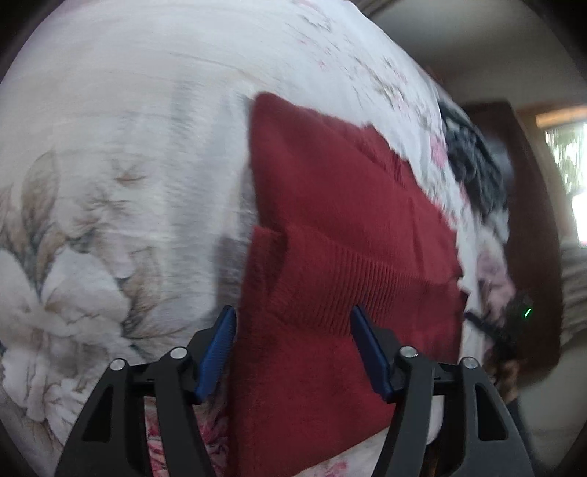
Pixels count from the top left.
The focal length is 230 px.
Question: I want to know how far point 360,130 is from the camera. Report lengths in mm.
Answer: 254

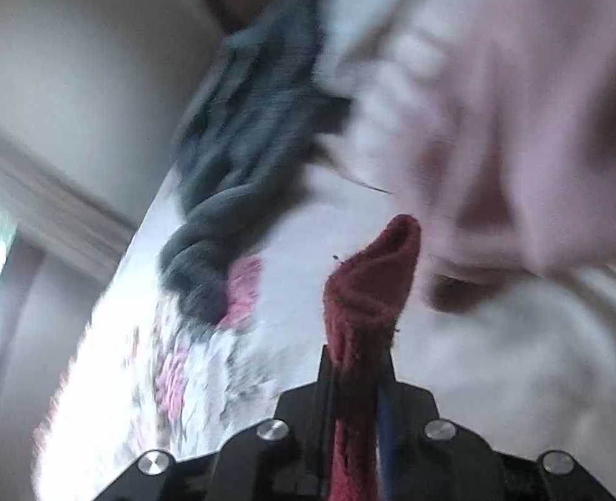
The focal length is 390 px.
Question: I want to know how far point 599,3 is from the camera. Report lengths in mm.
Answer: 128

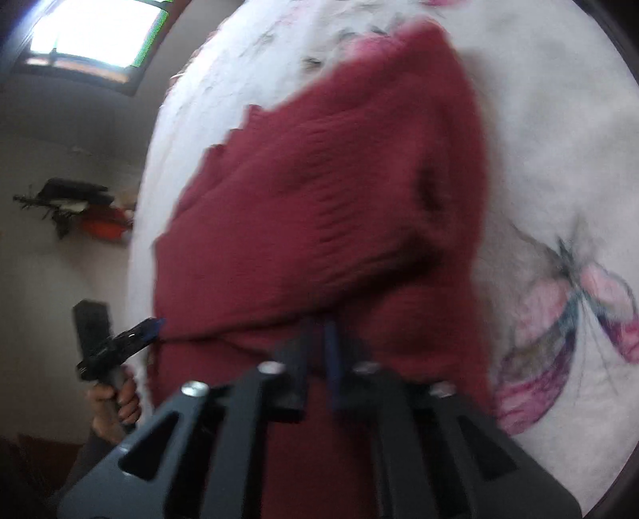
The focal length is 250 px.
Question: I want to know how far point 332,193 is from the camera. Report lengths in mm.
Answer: 106

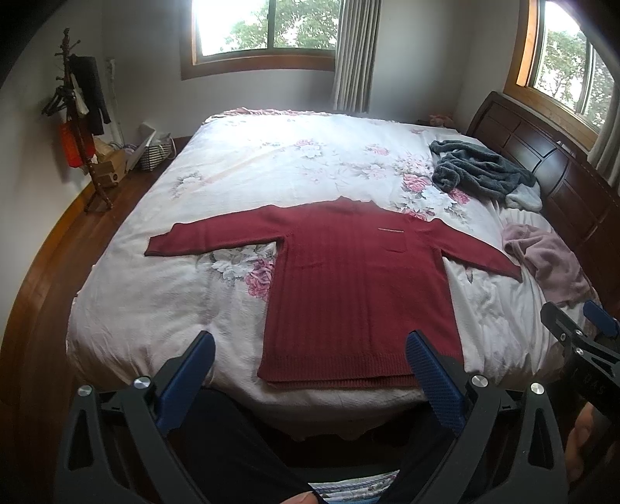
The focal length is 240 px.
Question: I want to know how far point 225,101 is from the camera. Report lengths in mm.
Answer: 1727

